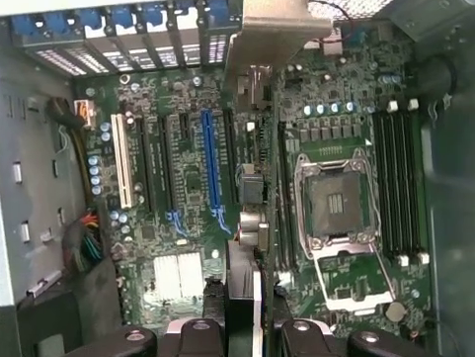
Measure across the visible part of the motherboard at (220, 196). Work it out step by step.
Physical size ≈ 31.0 cm
Edge pixels: (104, 209), (422, 175)
Apparent size = √((422 − 104)² + (209 − 175)²) = 320 px
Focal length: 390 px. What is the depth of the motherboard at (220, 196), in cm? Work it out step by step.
Distance from the camera = focal length × physical size ÷ apparent size = 390 × 31.0 ÷ 320 = 37.8 cm
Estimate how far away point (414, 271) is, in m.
0.385
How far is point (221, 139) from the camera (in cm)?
36.9
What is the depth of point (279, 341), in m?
0.108
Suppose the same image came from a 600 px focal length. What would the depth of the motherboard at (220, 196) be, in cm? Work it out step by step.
Distance from the camera = focal length × physical size ÷ apparent size = 600 × 31.0 ÷ 320 = 58.1 cm
